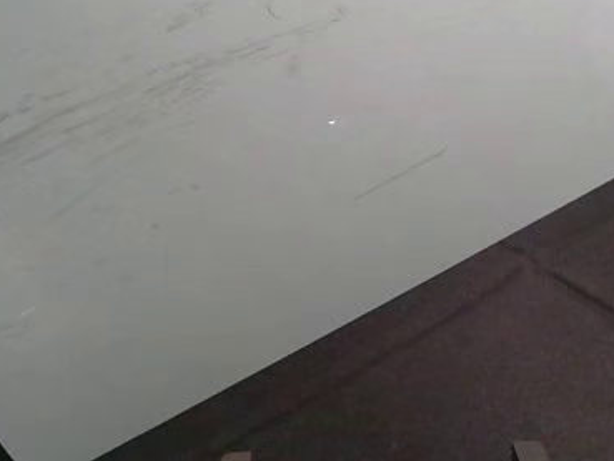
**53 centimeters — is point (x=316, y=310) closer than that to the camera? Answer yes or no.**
No

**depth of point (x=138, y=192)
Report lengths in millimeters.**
Approximately 671 millimeters

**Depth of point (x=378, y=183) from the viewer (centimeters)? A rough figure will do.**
Approximately 68 centimeters

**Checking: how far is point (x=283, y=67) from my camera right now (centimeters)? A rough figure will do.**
Approximately 65 centimeters

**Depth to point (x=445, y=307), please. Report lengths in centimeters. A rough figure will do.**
Approximately 56 centimeters

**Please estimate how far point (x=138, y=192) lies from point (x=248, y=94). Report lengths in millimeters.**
Approximately 147 millimeters

